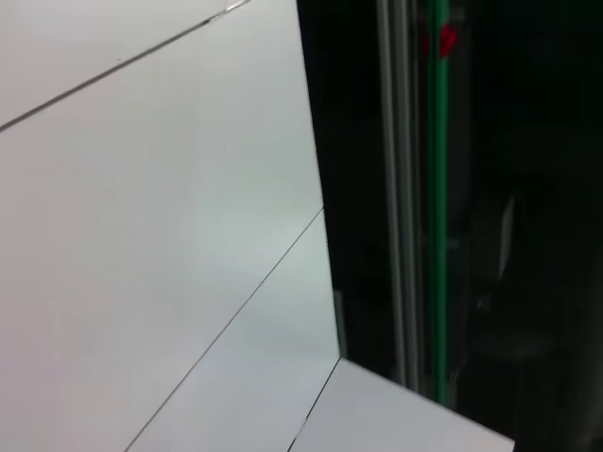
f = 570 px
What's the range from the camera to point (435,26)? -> 2008 millimetres
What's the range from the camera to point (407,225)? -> 2411 millimetres
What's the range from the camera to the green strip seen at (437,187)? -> 2299 millimetres
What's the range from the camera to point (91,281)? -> 582 millimetres
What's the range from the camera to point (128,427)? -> 660 millimetres
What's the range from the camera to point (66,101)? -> 529 millimetres
